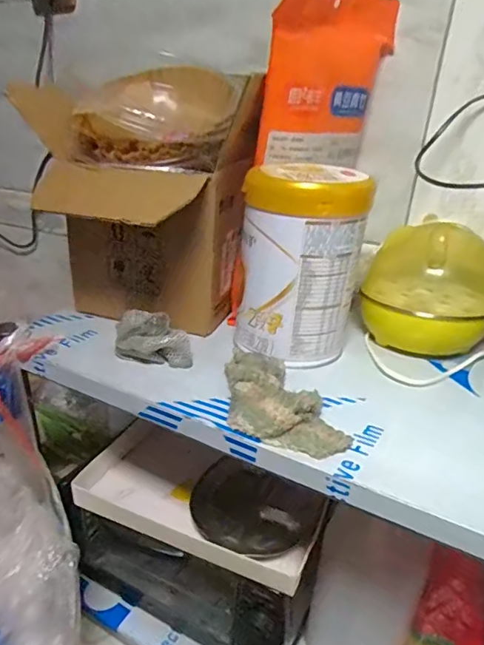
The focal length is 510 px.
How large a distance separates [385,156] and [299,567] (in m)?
0.51

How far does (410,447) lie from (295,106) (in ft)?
1.19

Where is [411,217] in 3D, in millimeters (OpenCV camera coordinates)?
(214, -131, 687)

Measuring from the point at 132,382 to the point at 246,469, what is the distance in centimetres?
21.1

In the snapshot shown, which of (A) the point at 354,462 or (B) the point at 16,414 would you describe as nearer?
(A) the point at 354,462

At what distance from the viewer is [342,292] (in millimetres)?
540

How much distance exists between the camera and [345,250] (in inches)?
20.32

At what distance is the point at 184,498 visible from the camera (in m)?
0.68

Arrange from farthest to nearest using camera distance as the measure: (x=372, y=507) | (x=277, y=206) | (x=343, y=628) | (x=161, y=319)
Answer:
1. (x=343, y=628)
2. (x=161, y=319)
3. (x=277, y=206)
4. (x=372, y=507)

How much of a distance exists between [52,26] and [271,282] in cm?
60.6

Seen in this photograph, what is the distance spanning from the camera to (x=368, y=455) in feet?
1.42

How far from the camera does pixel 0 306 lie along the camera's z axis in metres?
0.90

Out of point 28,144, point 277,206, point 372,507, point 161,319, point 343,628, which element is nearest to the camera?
point 372,507

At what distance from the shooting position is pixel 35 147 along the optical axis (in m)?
1.16

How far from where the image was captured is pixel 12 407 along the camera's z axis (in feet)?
1.91

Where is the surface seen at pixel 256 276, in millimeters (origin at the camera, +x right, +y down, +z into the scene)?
(13, -46, 540)

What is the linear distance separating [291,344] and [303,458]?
15.3 cm

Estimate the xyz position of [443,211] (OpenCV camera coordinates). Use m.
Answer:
(0.246, -0.134, 0.668)

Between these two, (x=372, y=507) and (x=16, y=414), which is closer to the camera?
(x=372, y=507)

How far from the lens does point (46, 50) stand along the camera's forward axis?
32.16 inches

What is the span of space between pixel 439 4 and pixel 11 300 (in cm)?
77.4

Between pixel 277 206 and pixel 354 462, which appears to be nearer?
pixel 354 462

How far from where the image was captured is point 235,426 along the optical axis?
0.45m
